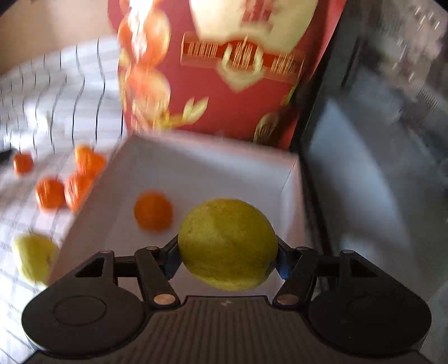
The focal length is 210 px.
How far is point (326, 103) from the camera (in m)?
0.219
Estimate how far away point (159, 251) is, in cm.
9.4
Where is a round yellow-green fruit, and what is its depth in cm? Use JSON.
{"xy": [228, 243], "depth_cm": 10.2}
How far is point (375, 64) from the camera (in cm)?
17.1
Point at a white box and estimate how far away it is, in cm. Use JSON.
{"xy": [196, 168], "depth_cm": 24.5}
